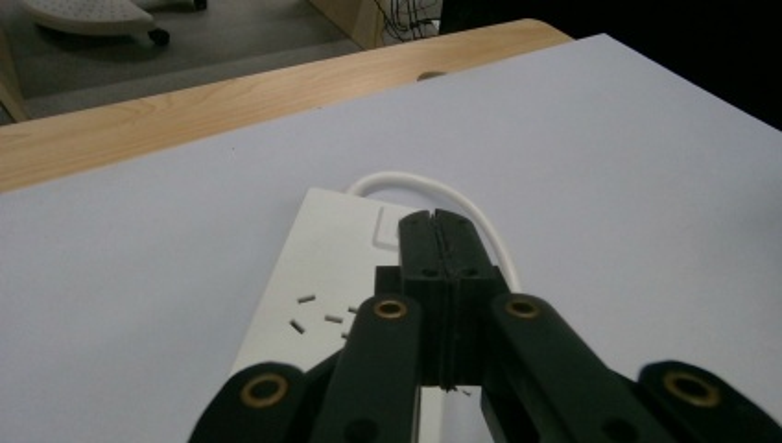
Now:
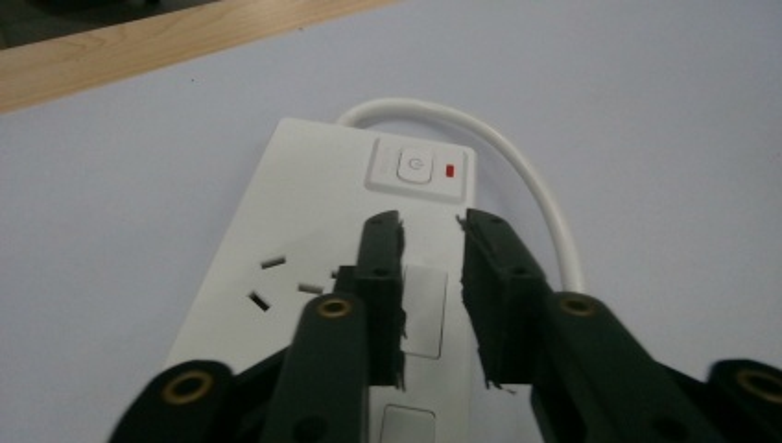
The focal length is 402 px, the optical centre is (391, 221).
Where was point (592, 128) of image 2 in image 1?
[548, 200]
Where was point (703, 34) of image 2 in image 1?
[641, 124]
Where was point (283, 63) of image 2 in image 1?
[305, 136]
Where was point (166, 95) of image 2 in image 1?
[213, 160]
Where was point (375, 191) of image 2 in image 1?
[380, 248]
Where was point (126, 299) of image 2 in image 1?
[187, 323]
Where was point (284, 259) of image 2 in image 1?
[314, 296]
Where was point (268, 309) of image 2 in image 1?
[303, 332]
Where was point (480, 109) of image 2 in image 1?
[461, 181]
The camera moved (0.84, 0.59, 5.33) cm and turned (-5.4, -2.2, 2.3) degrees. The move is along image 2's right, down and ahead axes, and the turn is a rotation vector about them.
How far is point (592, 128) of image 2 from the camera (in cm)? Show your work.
Same point in image 1: (548, 200)
Lens distortion: small
Corrected for the turn = (548, 200) rotated by (5.4, 2.2, -2.3) degrees = (566, 154)
Shift in x = 566 - 592 = -26 px
Pixels from centre = 566 - 391 = 175 px
Depth = (focal length × move right - pixels from centre × move ahead) / shift = (402 × 0.84 - 175 × 5.33) / (-26) = (337.68 - 932.75) / (-26) = -595.07 / (-26) = 22.9 cm
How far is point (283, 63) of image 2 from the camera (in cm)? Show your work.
Same point in image 1: (305, 136)
Lens distortion: small
Corrected for the turn = (305, 136) rotated by (5.4, 2.2, -2.3) degrees = (315, 100)
Shift in y = 100 - 63 = 37 px
Pixels from centre = 100 - 221 = -121 px
Depth = (focal length × move down - pixels from centre × move ahead) / shift = (402 × 0.59 - (-121) × 5.33) / 37 = (237.18 - (-644.93)) / 37 = 882.11 / 37 = 23.8 cm
